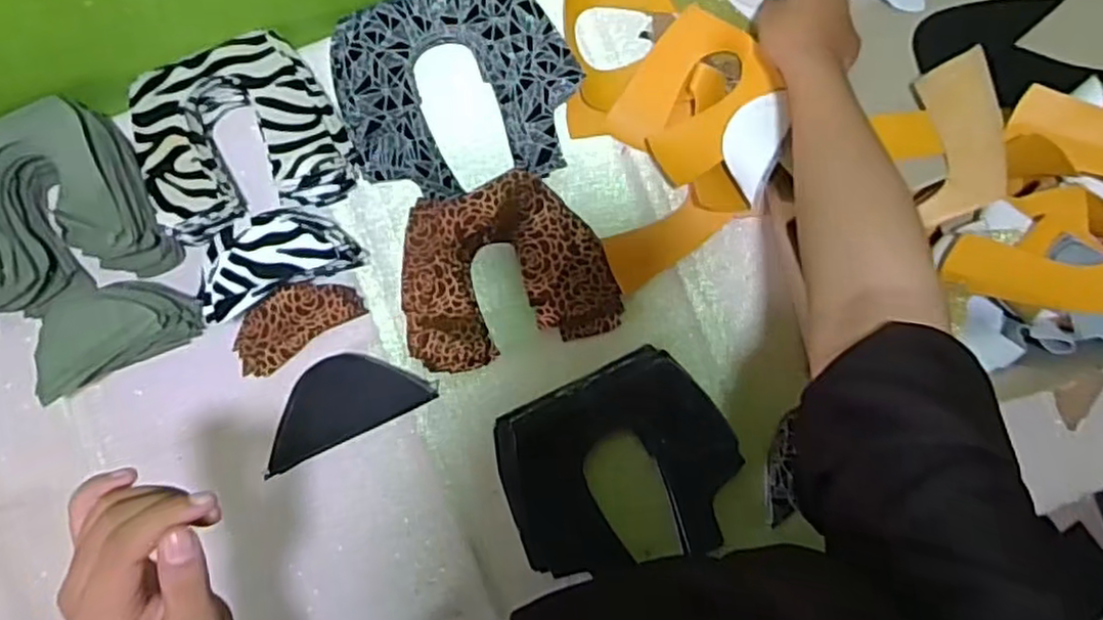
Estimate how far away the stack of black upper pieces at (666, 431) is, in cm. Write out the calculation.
Edges: (510, 511), (735, 433)
True size ≈ 19.9 cm
Apparent size = √((735 − 510)² + (511 − 433)²) = 238 px
Focal length ≈ 720 px
Distance from the camera = focal length × true size ÷ apparent size = 720 × 19.9 ÷ 238 = 60.2 cm
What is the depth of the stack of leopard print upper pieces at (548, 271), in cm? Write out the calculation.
Edges: (401, 304), (604, 249)
True size ≈ 17.5 cm
Apparent size = √((604 − 401)² + (304 − 249)²) = 210 px
Distance from the camera = focal length × true size ÷ apparent size = 720 × 17.5 ÷ 210 = 60.0 cm
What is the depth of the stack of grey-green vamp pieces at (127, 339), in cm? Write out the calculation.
Edges: (36, 372), (197, 301)
True size ≈ 14.3 cm
Apparent size = √((197 − 36)² + (372 − 301)²) = 176 px
Distance from the camera = focal length × true size ÷ apparent size = 720 × 14.3 ÷ 176 = 58.5 cm
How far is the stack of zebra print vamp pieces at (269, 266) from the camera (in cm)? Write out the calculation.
Edges: (203, 314), (363, 248)
True size ≈ 14.0 cm
Apparent size = √((363 − 203)² + (314 − 248)²) = 173 px
Distance from the camera = focal length × true size ÷ apparent size = 720 × 14.0 ÷ 173 = 58.3 cm
